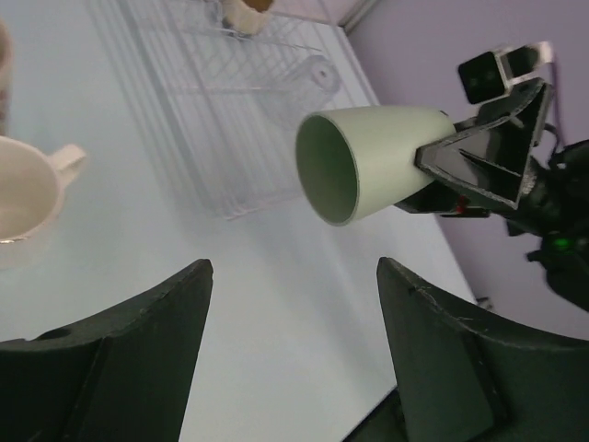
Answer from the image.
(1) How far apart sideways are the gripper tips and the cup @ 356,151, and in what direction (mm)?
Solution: Right 37 mm.
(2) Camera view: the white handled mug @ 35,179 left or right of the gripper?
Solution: Left.
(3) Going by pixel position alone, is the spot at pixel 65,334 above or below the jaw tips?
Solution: Below.
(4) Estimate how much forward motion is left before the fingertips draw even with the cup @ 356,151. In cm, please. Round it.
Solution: Approx. 9 cm.
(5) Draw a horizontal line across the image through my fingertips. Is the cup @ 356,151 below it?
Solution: No.
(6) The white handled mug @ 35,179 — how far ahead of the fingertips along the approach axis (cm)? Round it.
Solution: Approx. 13 cm.
